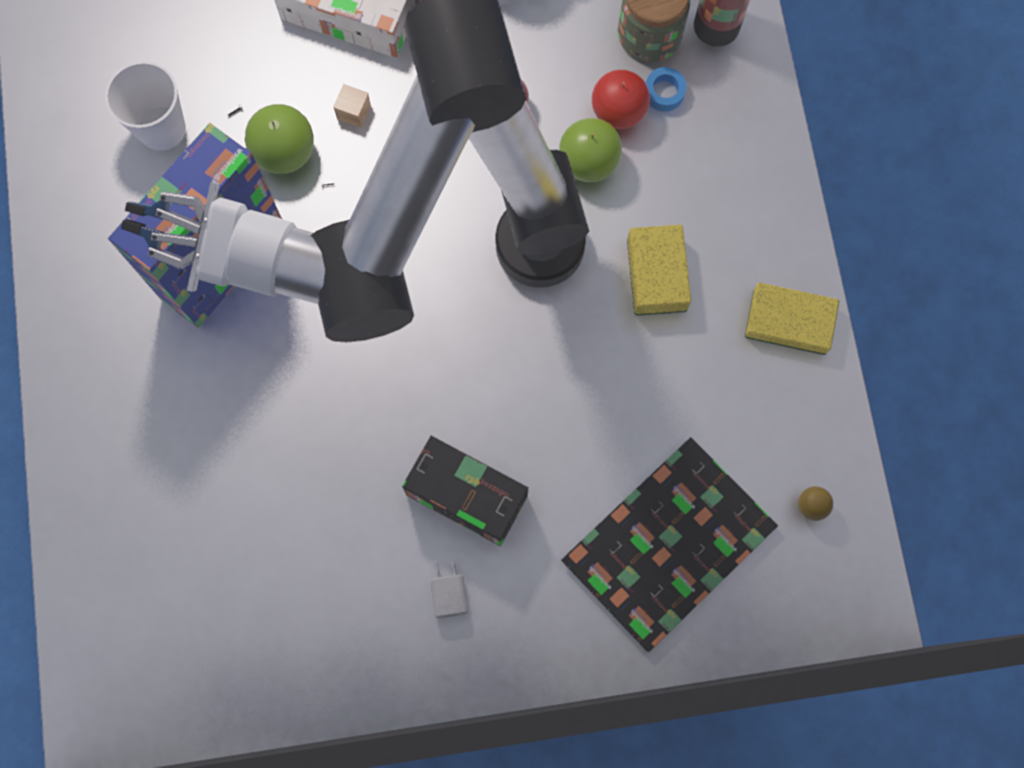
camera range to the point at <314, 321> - 156 cm
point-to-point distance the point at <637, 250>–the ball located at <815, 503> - 36 cm
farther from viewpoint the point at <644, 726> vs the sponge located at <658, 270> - the point at <644, 726>
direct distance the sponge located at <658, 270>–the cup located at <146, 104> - 66 cm
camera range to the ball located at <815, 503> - 147 cm
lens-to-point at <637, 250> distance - 154 cm
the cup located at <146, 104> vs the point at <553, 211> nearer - the point at <553, 211>
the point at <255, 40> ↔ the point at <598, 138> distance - 46 cm
